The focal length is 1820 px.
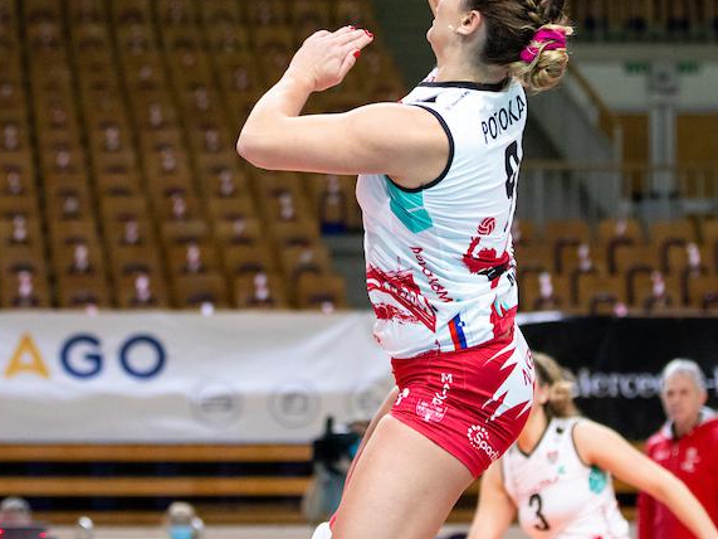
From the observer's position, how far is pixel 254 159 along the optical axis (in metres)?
3.54

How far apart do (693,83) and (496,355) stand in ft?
59.3

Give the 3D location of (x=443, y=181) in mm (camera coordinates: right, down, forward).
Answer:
(174, -180, 3749)

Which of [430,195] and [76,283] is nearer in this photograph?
[430,195]

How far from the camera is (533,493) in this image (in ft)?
21.6

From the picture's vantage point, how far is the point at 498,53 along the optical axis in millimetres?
3836

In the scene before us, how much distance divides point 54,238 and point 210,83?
338cm

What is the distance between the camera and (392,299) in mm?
3847

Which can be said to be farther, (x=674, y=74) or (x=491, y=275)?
(x=674, y=74)

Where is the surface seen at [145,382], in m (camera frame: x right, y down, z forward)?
(-1.55, 0.81, 13.16)

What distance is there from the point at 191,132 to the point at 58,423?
4407 mm

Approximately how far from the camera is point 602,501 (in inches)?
256

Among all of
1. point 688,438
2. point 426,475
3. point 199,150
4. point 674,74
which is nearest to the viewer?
point 426,475

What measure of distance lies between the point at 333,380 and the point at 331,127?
32.1 ft

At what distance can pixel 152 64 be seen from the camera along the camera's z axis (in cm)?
1798

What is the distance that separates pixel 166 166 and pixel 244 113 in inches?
64.8

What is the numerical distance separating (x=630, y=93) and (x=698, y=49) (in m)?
0.93

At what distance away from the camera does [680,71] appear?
69.9 feet

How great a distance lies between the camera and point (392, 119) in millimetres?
3641

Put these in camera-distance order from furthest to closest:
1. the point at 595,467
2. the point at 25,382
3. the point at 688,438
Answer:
the point at 25,382 > the point at 688,438 > the point at 595,467

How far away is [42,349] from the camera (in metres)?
13.0

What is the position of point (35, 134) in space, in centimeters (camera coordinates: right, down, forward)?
(-303, -126, 1691)

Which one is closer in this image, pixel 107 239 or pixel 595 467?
pixel 595 467
